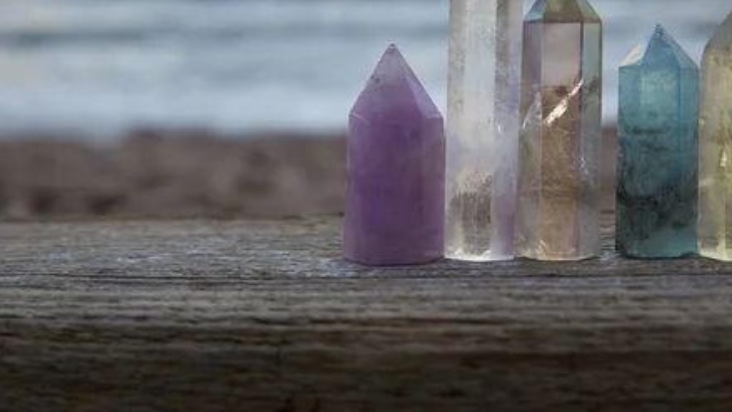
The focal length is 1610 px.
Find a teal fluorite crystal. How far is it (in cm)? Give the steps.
Position in the image: (657, 150)
Opposite edges: (656, 256), (659, 25)
Span in the image = sqrt((659 - 656)^2 + (256 - 25)^2) = 231 px
True span: about 6.0 cm
Distance from the camera = focal length * true span / span in the image = 1610 * 6.0 / 231 = 41.8 cm
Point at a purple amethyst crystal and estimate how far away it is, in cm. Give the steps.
Position in the image: (394, 170)
Opposite edges: (392, 264), (394, 45)
Span in the image = sqrt((394 - 392)^2 + (264 - 45)^2) = 219 px
True span: about 5.7 cm
Distance from the camera = focal length * true span / span in the image = 1610 * 5.7 / 219 = 41.9 cm
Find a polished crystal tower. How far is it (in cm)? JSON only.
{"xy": [482, 105], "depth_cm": 42.2}
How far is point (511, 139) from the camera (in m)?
0.422
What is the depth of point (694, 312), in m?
0.370
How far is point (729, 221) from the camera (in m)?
0.422
